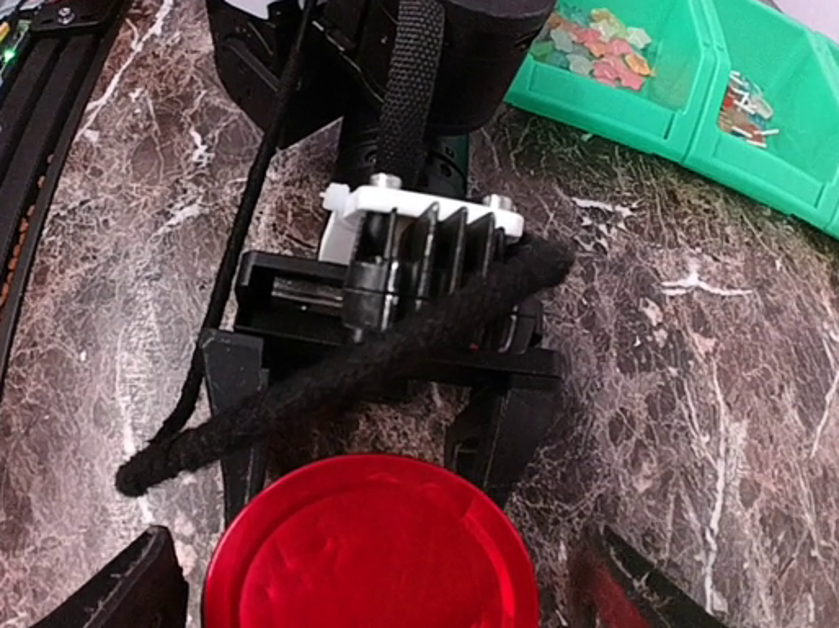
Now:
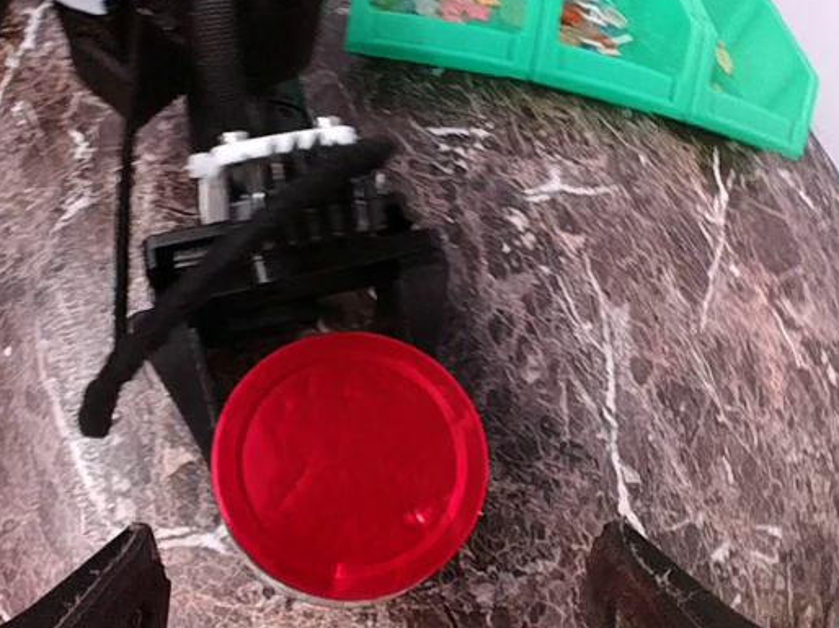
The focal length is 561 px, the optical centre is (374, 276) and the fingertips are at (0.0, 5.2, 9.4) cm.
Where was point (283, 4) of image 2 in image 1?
[479, 48]
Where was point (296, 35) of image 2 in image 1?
[489, 86]
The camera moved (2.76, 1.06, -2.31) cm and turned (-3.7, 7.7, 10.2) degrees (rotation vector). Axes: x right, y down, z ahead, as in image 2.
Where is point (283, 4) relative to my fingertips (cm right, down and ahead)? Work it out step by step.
In image 1: (479, 48)
Lens distortion: too large to triangulate
Estimated depth: about 17.2 cm
Right of the camera: about -3.1 cm
Down from the camera: about -9.2 cm
From the fingertips = (right, down, depth) - fingertips = (-3.1, -9.2, 17.2) - (0.0, 5.2, 9.4) = (-3.1, -14.4, 7.8) cm
Would closing now pinch that exact spot? no
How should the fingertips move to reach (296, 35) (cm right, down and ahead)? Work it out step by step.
In image 1: (489, 86)
Lens distortion: too large to triangulate
Estimated depth: about 18.9 cm
Right of the camera: about -2.8 cm
Down from the camera: about -8.8 cm
From the fingertips = (right, down, depth) - fingertips = (-2.8, -8.8, 18.9) - (0.0, 5.2, 9.4) = (-2.8, -14.0, 9.5) cm
Would closing now pinch that exact spot? no
